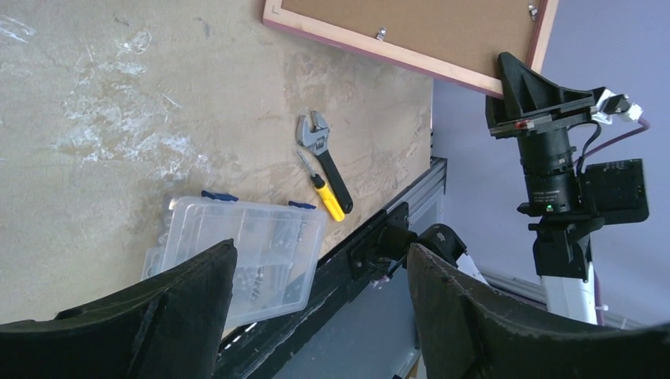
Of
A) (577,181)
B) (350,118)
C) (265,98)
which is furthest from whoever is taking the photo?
(350,118)

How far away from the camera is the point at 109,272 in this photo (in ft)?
0.953

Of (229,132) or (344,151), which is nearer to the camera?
(229,132)

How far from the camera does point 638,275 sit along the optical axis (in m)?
0.670

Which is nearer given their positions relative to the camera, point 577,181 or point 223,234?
point 223,234

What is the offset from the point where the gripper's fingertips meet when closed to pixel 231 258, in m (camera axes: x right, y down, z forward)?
(-0.036, 0.003, -0.011)

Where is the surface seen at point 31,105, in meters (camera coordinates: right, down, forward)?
(-0.210, -0.059, 0.229)

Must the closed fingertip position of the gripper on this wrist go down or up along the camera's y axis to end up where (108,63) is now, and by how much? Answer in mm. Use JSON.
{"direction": "up", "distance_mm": 123}

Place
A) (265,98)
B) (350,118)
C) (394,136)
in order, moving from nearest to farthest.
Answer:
1. (265,98)
2. (350,118)
3. (394,136)

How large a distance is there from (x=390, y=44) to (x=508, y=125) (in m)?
0.176

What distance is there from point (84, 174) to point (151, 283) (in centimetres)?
22.7

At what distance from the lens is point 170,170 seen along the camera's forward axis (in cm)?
31.3

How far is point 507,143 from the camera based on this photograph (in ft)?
2.363

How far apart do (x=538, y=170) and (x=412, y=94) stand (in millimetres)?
287

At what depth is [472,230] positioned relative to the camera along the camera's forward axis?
34.27 inches

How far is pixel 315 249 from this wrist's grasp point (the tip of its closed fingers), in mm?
293

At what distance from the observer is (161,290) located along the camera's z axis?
0.286 feet

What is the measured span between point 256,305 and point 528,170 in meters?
0.376

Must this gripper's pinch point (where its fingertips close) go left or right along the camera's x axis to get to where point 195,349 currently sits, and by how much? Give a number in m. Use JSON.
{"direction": "left", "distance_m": 0.036}

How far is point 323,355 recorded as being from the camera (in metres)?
0.596

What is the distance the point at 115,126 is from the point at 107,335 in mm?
261

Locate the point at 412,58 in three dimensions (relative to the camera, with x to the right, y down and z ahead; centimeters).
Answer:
(8.4, -15.5, 39.0)

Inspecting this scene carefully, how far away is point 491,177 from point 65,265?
769 mm

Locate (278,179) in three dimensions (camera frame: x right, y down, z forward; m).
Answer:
(-0.077, -0.016, 0.421)

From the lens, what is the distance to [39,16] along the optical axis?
0.223 m

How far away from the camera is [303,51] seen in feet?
1.335
